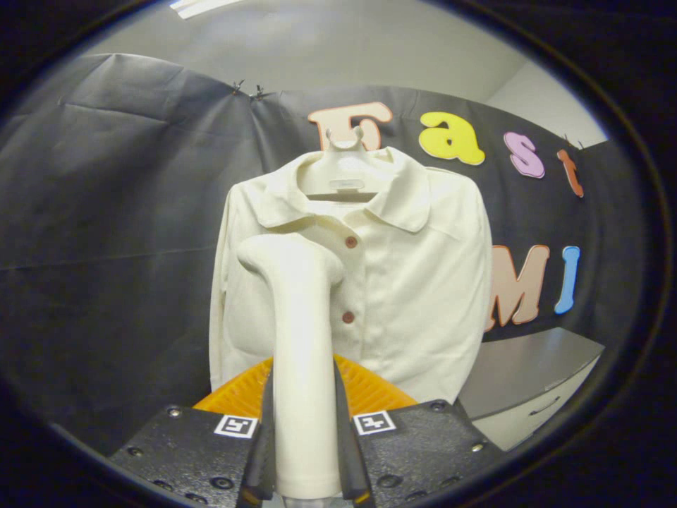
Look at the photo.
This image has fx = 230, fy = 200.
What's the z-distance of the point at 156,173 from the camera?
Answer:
0.349 m
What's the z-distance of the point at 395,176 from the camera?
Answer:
0.263 m
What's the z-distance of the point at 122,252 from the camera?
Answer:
0.286 m
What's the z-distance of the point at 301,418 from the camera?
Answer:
0.079 m
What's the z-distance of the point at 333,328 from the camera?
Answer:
0.266 m
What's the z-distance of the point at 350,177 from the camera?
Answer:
0.288 m
